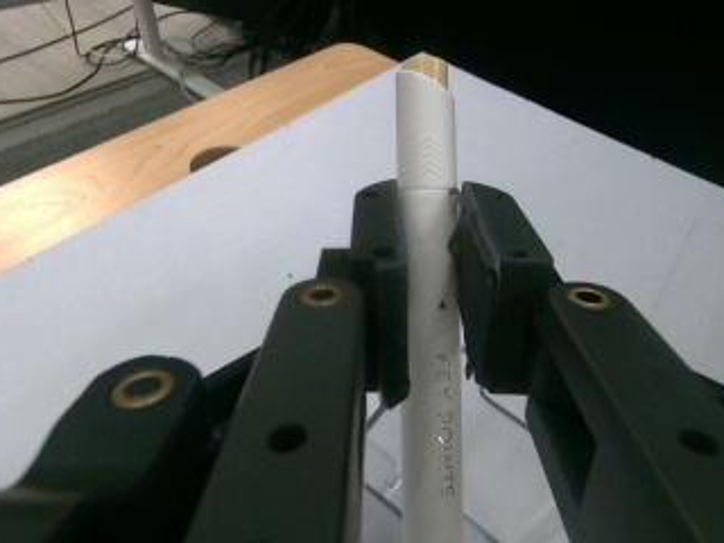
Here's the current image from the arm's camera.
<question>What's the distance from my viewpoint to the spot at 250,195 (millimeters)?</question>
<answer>338 mm</answer>
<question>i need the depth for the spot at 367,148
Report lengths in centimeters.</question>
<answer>38.5 cm</answer>
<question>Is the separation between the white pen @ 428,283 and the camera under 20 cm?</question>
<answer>Yes</answer>
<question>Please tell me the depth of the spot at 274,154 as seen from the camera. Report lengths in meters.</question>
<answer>0.370 m</answer>
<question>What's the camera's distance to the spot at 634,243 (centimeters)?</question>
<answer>33.3 cm</answer>
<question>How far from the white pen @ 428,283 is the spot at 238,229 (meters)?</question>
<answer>0.236 m</answer>
